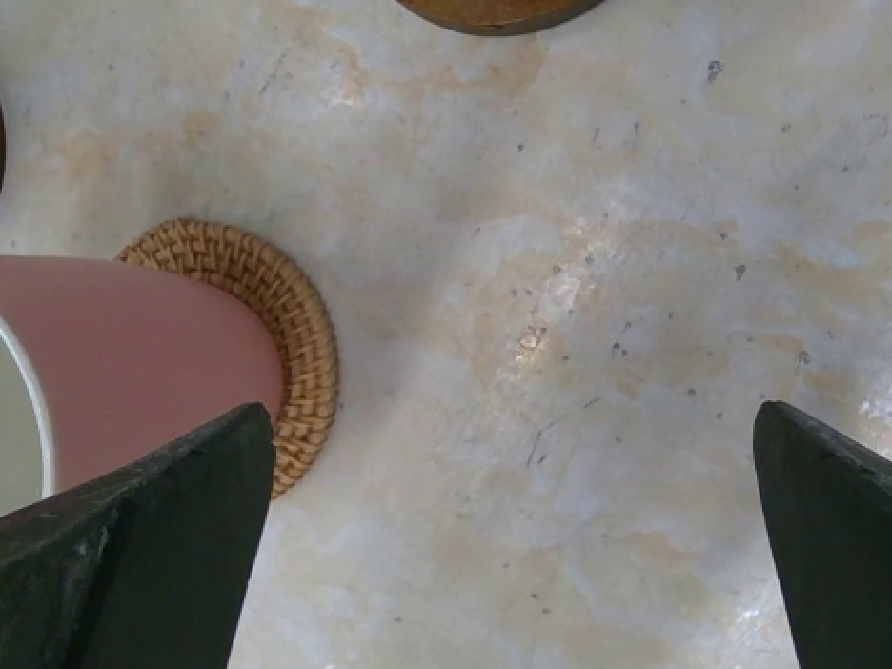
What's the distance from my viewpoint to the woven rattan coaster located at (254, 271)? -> about 267mm
